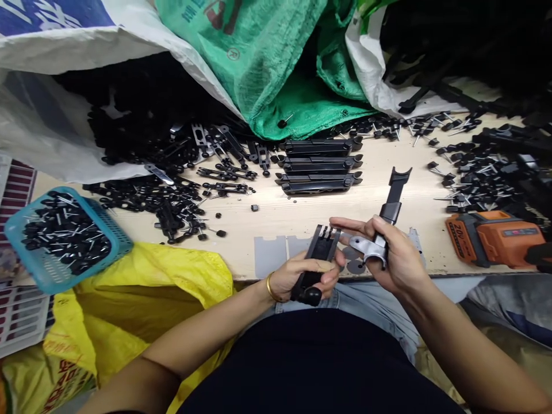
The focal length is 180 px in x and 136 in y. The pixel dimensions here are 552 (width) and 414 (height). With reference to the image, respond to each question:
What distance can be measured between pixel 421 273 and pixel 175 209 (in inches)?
17.39

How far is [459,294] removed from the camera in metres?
0.32

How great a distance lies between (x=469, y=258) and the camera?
263mm

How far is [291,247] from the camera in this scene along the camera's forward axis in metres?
0.36

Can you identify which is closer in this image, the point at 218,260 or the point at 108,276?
the point at 218,260

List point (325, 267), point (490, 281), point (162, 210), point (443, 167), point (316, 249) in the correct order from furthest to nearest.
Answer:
point (490, 281) > point (162, 210) > point (443, 167) > point (316, 249) > point (325, 267)

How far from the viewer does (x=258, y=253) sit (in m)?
0.37

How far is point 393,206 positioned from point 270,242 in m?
0.24

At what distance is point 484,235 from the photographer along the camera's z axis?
23.8 centimetres

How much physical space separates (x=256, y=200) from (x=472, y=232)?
388mm

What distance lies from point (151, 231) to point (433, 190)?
60.5 cm

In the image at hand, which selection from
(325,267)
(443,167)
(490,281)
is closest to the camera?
(325,267)

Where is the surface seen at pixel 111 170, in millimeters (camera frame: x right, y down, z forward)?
(-346, -101, 425)

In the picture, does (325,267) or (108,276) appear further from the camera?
(108,276)

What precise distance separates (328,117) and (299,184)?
19.2 cm

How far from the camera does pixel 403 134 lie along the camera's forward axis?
353mm

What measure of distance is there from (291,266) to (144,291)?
53.3cm

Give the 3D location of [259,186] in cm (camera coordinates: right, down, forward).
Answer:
(-3.4, -5.7, 39.9)

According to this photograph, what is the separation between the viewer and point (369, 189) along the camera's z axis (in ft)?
1.14

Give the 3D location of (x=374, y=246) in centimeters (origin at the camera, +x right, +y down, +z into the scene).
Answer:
(11.1, 5.9, 19.1)

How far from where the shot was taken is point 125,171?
0.42 m

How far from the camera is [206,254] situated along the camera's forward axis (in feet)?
1.24
